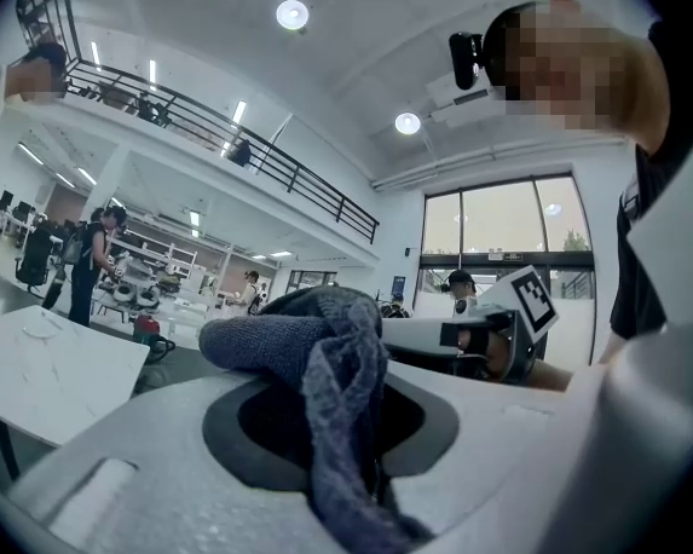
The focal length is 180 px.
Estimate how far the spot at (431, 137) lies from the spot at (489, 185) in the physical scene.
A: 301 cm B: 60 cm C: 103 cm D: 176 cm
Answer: D
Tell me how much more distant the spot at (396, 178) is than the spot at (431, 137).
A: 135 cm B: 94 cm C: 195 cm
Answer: B
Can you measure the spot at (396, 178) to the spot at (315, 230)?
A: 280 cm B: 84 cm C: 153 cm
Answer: A
